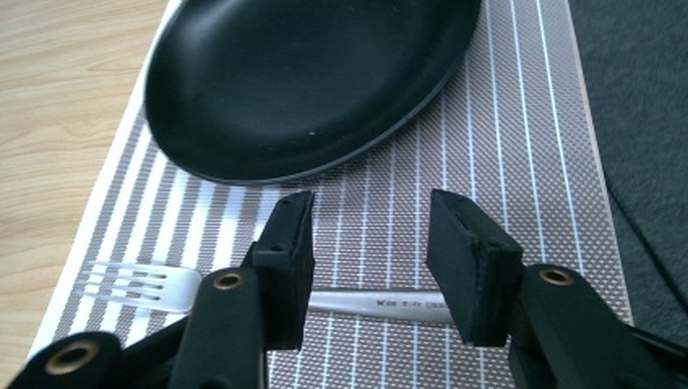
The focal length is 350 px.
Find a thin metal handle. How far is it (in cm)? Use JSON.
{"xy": [414, 305], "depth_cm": 15.2}
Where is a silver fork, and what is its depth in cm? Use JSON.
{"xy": [161, 287], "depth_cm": 19.6}
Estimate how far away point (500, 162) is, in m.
0.17
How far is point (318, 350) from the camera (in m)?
0.16
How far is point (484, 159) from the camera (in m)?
0.17
